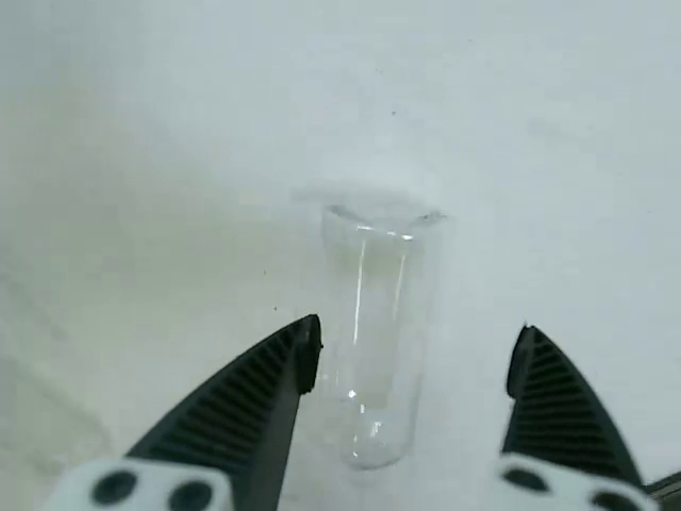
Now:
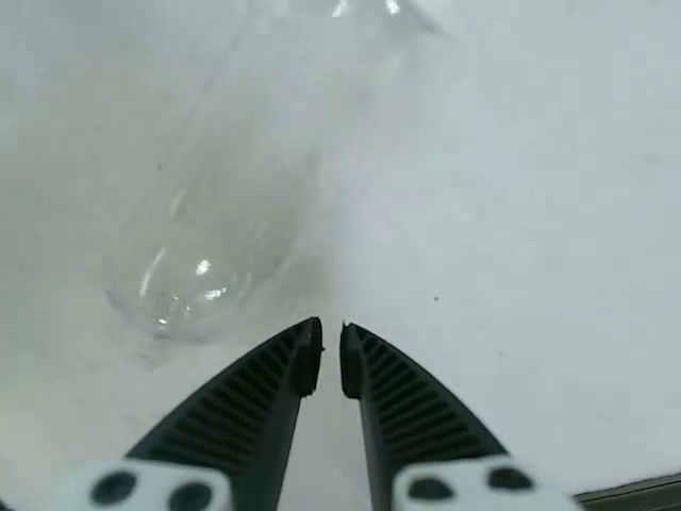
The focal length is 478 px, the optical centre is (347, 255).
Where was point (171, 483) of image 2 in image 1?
on the gripper
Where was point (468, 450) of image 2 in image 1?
on the gripper
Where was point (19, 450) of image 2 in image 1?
out of view
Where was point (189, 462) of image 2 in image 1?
on the gripper
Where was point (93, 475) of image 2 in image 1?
on the gripper
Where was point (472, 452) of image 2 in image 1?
on the gripper
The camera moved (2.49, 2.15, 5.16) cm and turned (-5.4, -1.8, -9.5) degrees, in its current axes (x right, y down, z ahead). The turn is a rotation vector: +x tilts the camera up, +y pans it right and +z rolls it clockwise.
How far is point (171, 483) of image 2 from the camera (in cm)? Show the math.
In image 1: it moves with the camera, so can't triangulate
Estimated depth ≈ 7.2 cm
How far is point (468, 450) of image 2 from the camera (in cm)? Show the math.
In image 1: it moves with the camera, so can't triangulate
Estimated depth ≈ 8.7 cm
